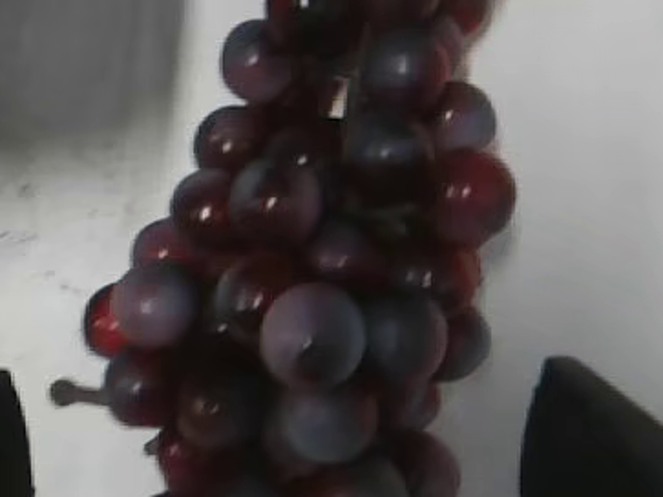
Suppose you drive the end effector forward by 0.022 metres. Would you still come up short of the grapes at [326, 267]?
yep
